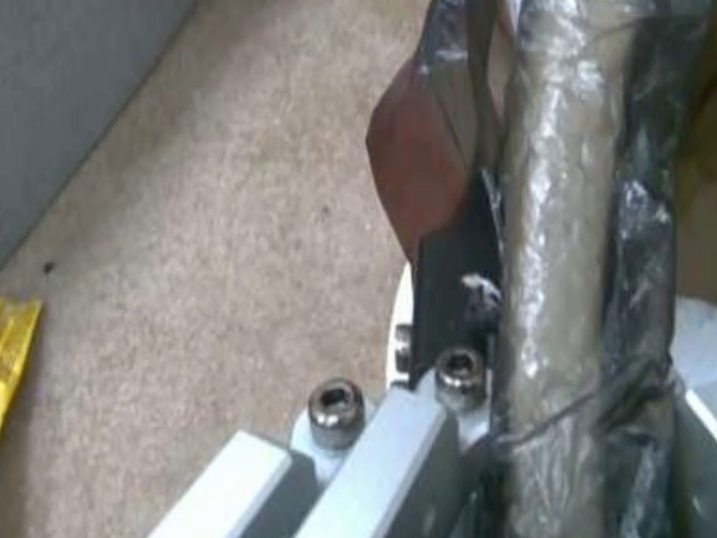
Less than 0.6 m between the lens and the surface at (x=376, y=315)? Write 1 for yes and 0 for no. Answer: 1
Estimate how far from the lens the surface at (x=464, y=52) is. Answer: 0.140 m.
